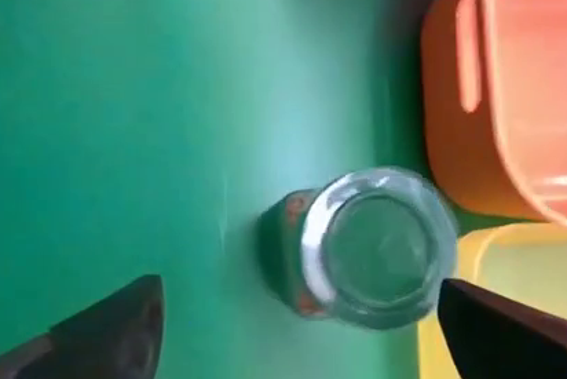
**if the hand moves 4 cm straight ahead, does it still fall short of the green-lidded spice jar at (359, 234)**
no

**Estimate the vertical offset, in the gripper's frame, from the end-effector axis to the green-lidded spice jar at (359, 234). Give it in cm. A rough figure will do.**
1 cm up

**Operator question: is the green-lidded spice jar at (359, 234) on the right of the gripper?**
yes

